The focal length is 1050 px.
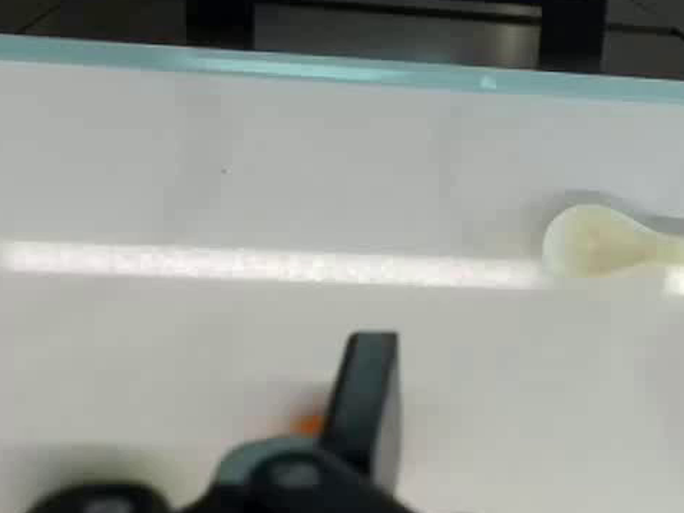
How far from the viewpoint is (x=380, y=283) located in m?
0.489

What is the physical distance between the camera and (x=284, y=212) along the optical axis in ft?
1.559

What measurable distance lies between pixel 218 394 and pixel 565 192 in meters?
0.190

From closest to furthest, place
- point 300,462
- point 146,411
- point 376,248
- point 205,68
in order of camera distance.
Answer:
point 300,462 < point 205,68 < point 376,248 < point 146,411

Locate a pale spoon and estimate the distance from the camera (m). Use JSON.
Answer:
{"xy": [610, 242], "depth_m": 0.480}

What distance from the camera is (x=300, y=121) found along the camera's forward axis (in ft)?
1.504

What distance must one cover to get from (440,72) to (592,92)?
0.222 ft

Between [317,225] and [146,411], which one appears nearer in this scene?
[317,225]

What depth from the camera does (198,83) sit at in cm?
45.2

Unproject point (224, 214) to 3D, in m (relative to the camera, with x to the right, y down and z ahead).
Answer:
(-0.050, -0.019, 0.475)

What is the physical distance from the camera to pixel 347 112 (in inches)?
17.97

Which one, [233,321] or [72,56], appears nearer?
[72,56]

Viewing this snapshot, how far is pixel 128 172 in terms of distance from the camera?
1.534 ft

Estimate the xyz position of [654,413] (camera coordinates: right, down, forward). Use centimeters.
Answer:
(15.9, 8.0, 52.0)

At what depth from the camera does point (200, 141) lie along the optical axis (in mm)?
462

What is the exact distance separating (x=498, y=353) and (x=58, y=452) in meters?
0.215

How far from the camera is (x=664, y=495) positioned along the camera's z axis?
54.0 centimetres

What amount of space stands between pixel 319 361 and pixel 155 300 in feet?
0.263
